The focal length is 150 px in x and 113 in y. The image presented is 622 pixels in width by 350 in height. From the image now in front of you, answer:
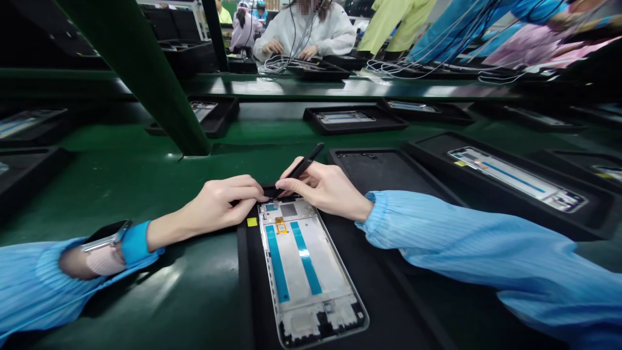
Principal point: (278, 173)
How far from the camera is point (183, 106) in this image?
21.3 cm

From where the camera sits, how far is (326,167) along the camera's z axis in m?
0.16

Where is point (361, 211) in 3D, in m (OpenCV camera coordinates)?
(0.085, 0.052, 0.156)

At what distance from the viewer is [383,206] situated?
0.510 ft

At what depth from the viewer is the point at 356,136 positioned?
1.180 feet

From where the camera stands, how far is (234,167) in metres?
0.27

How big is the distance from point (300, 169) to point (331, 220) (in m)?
0.09

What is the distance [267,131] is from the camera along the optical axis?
38.2 centimetres

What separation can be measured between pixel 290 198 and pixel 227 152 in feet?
0.57

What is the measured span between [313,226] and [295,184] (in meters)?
0.07

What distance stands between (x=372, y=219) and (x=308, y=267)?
9.1 centimetres

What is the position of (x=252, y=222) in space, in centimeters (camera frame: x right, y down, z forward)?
(-3.2, 8.0, 18.4)

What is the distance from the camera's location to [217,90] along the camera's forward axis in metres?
0.83

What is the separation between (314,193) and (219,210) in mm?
101

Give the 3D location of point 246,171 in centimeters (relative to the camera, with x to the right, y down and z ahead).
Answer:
(-5.6, -0.4, 26.6)

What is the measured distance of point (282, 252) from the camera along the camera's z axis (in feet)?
0.53

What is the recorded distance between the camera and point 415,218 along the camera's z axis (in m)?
0.14

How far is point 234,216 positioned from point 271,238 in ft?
0.18
